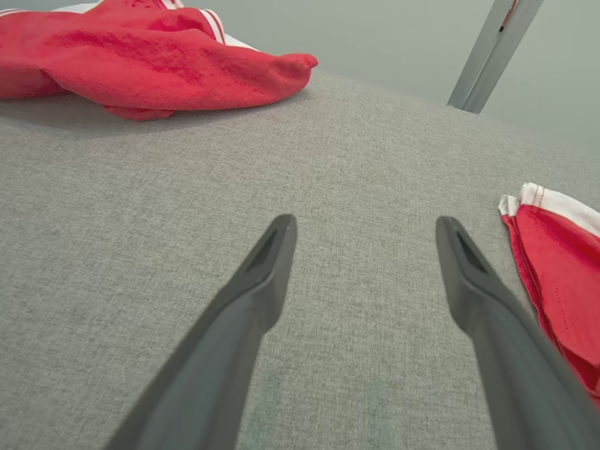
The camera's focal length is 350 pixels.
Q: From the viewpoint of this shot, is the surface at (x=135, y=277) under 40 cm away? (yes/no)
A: yes
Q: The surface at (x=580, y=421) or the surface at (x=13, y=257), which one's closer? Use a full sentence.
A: Of the surface at (x=13, y=257) and the surface at (x=580, y=421), the lower depth value goes to the surface at (x=580, y=421).
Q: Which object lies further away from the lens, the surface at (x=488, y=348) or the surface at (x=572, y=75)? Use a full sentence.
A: For the surface at (x=488, y=348) versus the surface at (x=572, y=75), the deeper object is the surface at (x=572, y=75).
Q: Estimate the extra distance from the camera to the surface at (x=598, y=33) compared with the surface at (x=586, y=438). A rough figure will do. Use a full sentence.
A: Seen from the camera, the surface at (x=598, y=33) lies further off than the surface at (x=586, y=438) by about 46 cm.
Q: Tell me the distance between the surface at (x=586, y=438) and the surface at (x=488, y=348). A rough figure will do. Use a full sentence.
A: Taking depth into account, the surface at (x=586, y=438) and the surface at (x=488, y=348) are 2 cm apart.
